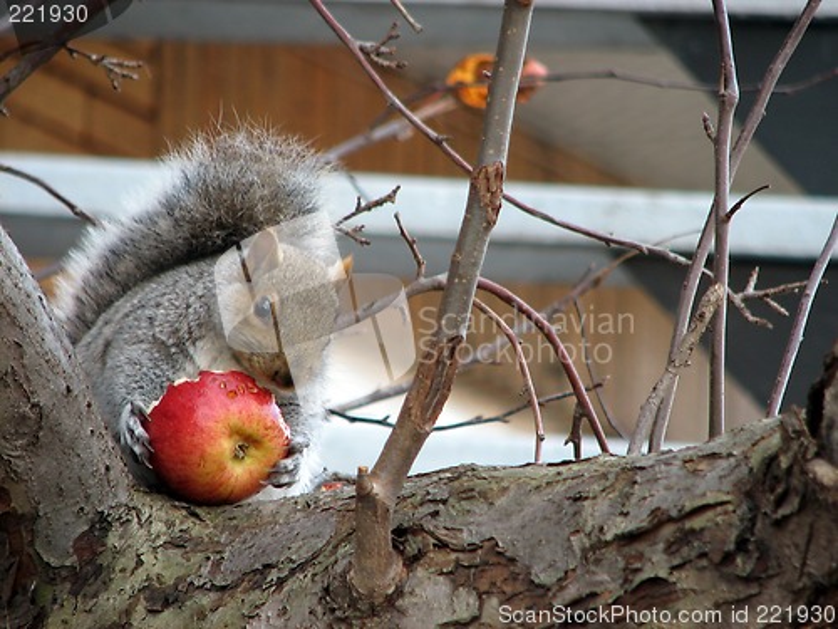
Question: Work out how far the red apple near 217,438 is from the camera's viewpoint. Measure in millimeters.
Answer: 891 millimeters

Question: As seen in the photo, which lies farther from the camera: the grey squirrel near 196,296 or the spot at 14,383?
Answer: the grey squirrel near 196,296

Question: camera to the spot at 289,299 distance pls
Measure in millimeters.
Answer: 1110 millimeters

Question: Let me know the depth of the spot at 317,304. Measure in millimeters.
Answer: 1120 millimeters

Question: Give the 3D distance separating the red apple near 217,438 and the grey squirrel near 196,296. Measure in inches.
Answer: 8.3 inches

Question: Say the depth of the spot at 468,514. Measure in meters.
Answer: 0.770 meters

